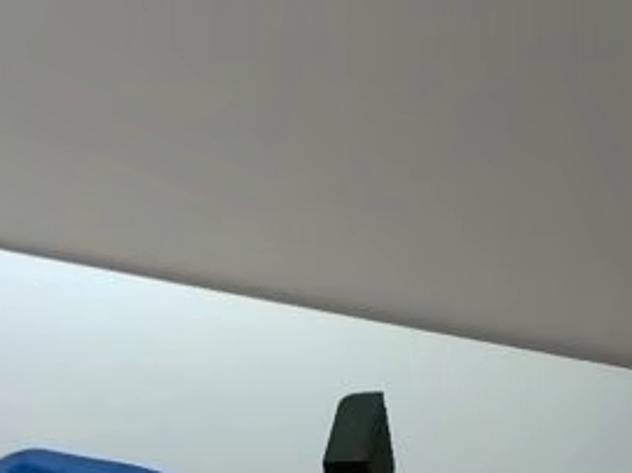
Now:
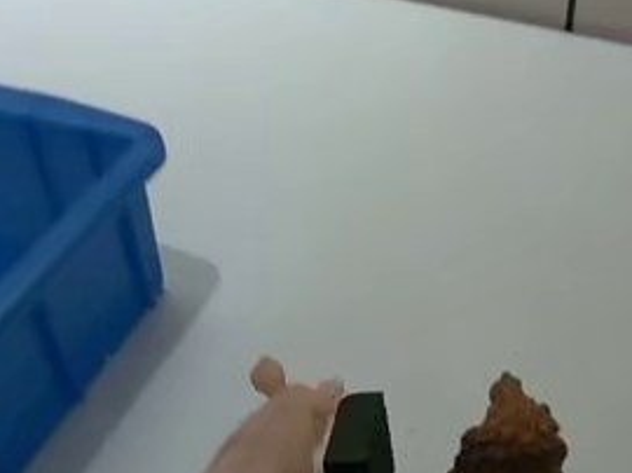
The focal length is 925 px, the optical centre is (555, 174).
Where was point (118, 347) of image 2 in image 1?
out of view
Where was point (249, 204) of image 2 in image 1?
out of view
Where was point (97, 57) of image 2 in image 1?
[292, 429]
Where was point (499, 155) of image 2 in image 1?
out of view
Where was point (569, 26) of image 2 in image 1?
out of view
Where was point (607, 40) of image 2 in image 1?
out of view
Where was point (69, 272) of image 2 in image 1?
out of view
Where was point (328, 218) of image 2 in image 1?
out of view
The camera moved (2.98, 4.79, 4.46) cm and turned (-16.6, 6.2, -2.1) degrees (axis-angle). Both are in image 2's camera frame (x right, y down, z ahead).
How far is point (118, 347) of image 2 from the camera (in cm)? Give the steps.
Same point in image 1: out of view, so can't triangulate
Depth by eye ≈ 34.2 cm
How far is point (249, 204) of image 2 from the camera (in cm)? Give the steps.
Same point in image 1: out of view, so can't triangulate
Depth by eye ≈ 41.1 cm
